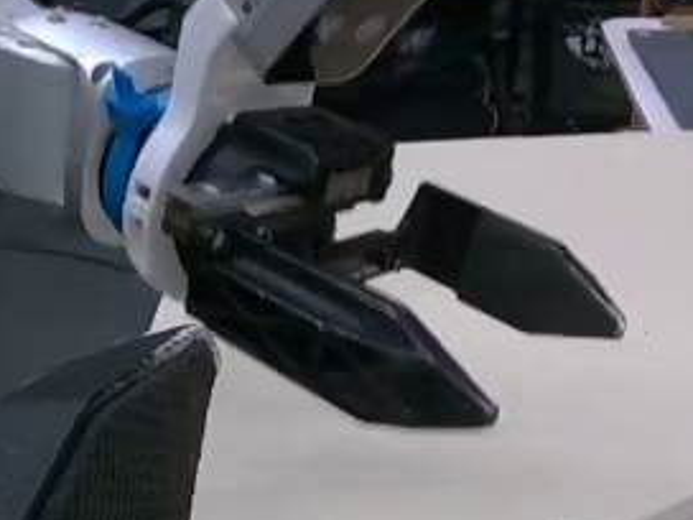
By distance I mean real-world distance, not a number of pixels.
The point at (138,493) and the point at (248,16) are 17 centimetres apart.
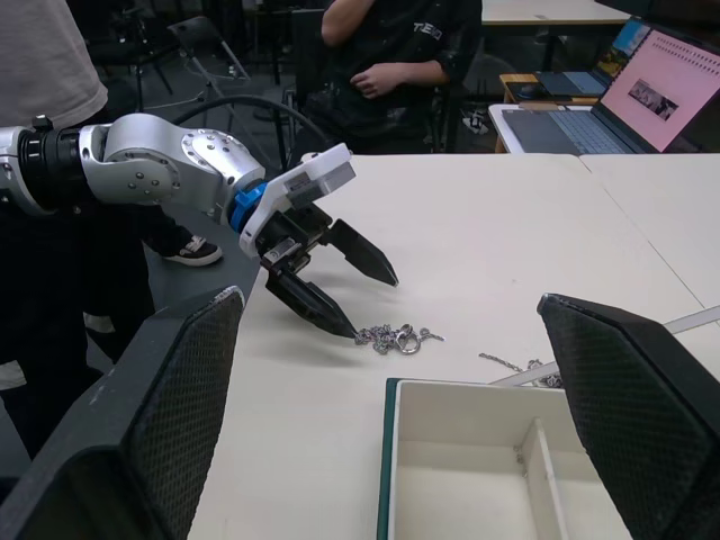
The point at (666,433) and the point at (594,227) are 46 centimetres apart.
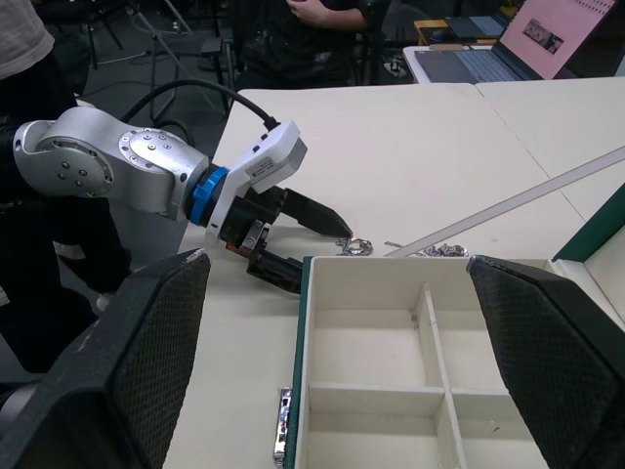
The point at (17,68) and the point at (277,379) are 63 centimetres apart.
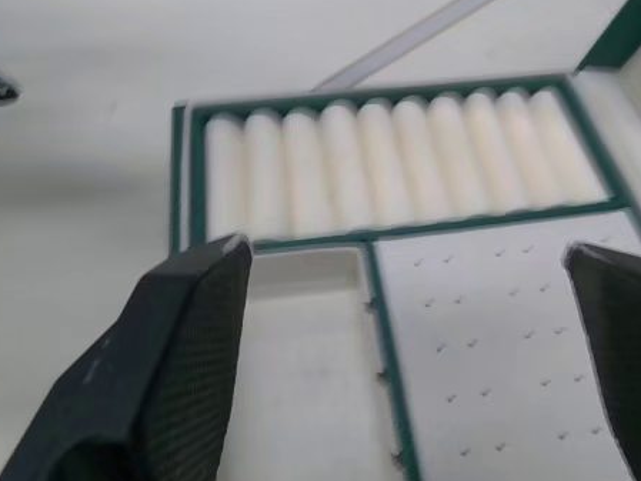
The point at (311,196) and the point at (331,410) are 7 centimetres apart.
